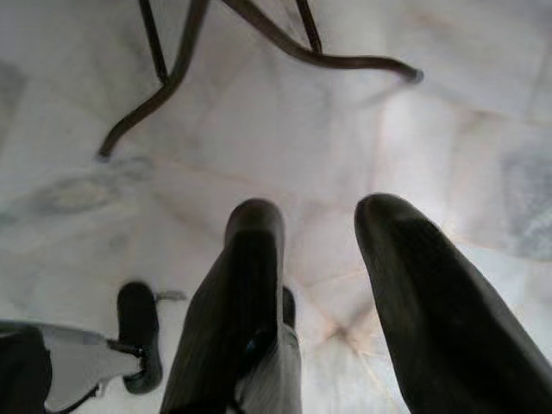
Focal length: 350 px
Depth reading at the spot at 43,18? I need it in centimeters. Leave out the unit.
87.0

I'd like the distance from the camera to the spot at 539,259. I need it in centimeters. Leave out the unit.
62.2

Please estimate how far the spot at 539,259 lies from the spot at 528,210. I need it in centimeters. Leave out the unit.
9.0

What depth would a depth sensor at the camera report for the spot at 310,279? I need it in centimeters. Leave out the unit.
63.2

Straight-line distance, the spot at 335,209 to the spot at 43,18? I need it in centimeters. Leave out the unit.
87.1

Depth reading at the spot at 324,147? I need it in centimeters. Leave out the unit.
66.0

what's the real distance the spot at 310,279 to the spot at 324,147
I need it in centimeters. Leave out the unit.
24.6

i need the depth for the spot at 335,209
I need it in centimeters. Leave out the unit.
64.6

